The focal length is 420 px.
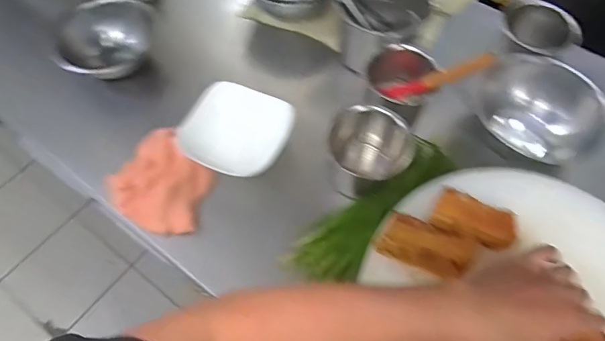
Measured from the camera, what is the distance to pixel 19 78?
1734mm

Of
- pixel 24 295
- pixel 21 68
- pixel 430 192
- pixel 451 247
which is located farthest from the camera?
pixel 21 68

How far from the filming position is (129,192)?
1.988 ft

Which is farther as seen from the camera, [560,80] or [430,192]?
[560,80]

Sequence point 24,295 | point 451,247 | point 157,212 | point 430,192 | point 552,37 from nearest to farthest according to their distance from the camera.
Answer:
point 451,247 < point 430,192 < point 157,212 < point 552,37 < point 24,295

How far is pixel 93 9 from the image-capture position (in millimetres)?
705

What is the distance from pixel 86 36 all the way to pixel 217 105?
0.969ft

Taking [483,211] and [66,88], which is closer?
[483,211]

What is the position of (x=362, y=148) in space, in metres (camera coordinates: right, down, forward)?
(0.091, -0.034, 0.639)

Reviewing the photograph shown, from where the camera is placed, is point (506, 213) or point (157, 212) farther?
point (157, 212)

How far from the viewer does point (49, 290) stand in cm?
149.3

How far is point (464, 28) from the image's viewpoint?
0.859 meters

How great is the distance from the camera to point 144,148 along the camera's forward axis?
24.98 inches

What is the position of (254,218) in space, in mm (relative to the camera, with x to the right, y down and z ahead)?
(-82, 82, 721)

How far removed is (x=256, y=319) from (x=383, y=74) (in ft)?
1.516

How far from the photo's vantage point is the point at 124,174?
61.9 cm

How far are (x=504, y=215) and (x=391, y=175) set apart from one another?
0.479 feet

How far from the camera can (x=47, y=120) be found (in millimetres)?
1780

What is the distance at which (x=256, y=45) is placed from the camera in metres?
0.829

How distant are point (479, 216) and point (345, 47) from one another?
1.348 feet

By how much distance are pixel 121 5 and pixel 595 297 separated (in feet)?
2.598

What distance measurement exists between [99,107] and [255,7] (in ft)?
4.006

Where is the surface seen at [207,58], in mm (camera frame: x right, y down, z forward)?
(-410, -486, 1830)
